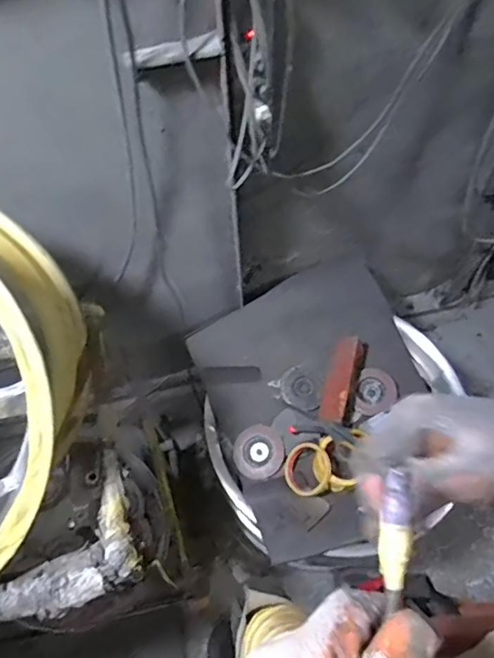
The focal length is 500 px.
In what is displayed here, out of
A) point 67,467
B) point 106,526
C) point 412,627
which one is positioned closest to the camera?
point 412,627

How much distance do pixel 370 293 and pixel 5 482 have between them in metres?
0.740

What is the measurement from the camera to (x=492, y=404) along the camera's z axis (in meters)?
0.306

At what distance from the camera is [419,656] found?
8.29 inches

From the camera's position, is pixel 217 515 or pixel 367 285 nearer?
pixel 367 285

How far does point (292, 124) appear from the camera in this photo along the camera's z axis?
33.13 inches

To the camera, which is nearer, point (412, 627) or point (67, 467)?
point (412, 627)

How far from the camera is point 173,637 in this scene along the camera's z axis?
41.90 inches

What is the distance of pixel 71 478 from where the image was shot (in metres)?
0.936

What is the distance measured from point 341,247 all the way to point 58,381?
2.173ft

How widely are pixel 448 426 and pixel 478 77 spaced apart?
72.2cm

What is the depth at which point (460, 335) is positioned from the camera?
1414mm

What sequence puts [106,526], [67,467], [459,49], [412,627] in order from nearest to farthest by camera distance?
[412,627], [106,526], [459,49], [67,467]

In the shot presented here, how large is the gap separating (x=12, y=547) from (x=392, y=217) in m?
0.896

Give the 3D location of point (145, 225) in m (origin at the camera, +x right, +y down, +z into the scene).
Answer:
(-0.162, -0.166, 0.802)

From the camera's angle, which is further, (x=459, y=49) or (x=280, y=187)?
(x=280, y=187)

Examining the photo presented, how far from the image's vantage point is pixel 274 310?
1.042 metres

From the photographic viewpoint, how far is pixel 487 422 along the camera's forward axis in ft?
0.972

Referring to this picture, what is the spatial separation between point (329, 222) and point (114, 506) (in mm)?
712

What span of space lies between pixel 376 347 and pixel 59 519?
2.264 ft

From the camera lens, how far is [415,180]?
0.978 metres

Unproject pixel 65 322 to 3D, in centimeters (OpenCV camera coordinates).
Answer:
(-23.0, -0.8, 63.1)

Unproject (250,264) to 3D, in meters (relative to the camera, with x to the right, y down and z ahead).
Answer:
(0.009, -0.141, 1.091)
